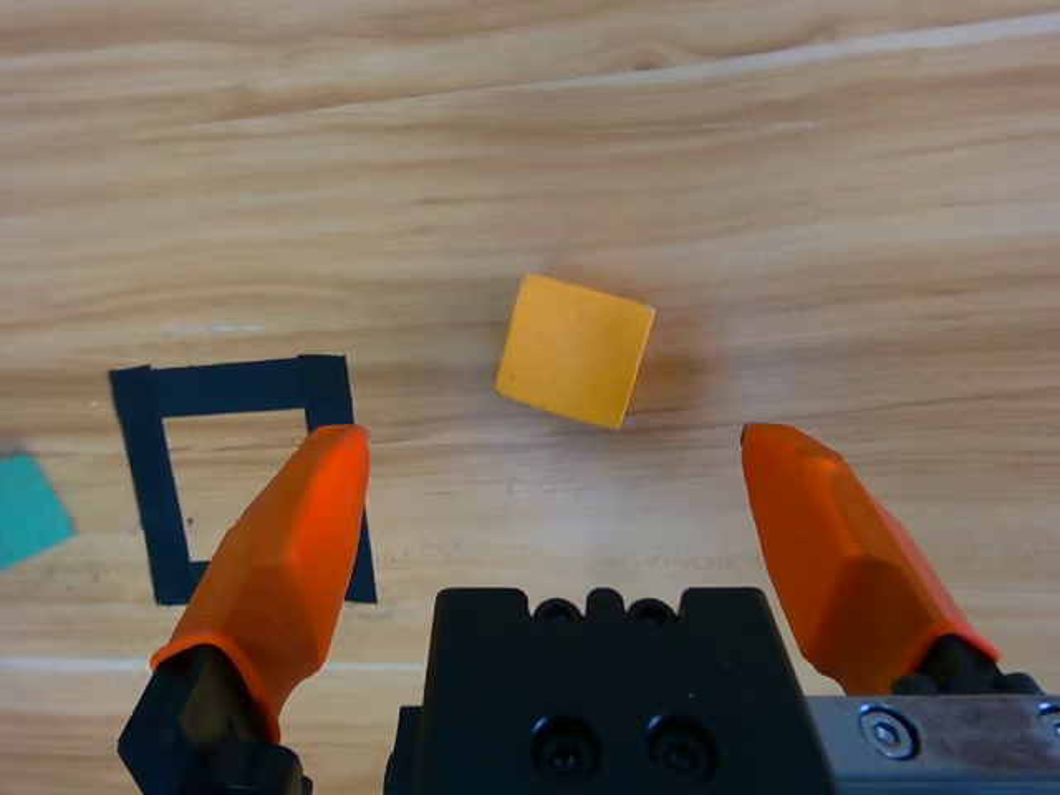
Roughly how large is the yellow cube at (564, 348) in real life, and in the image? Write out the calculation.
Physical size ≈ 3.9 cm
Edges: (509, 333), (636, 369)
Size in the image = √((636 - 509)² + (369 - 333)²) = 132 px
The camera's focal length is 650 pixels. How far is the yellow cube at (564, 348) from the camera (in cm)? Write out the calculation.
Distance = focal length · physical size / size in the image = 650 · 3.9 / 132 = 19.2 cm
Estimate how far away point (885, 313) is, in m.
0.216
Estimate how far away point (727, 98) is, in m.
0.209
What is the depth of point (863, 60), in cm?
20.1
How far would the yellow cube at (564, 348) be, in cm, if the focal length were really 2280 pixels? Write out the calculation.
Distance = focal length · physical size / size in the image = 2280 · 3.9 / 132 = 67.4 cm
